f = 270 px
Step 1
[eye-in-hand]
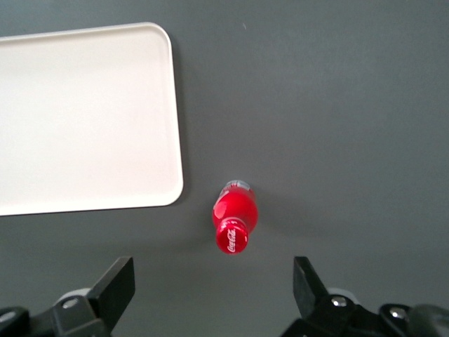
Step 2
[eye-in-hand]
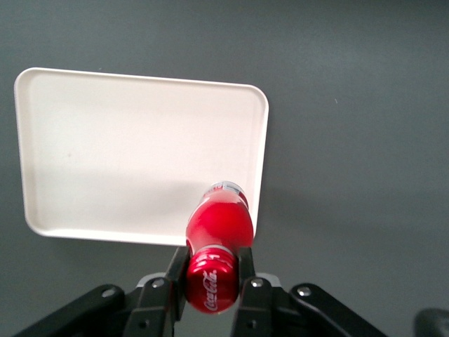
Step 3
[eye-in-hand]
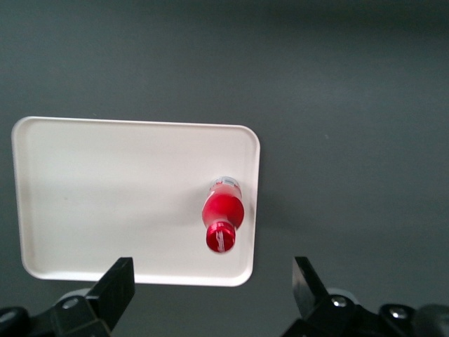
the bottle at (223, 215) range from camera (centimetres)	29
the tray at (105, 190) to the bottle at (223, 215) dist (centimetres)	24
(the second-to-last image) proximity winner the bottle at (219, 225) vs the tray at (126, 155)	bottle
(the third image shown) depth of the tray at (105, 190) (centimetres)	43
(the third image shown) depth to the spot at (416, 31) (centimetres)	41
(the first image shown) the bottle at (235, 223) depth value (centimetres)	24
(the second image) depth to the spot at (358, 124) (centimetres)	44
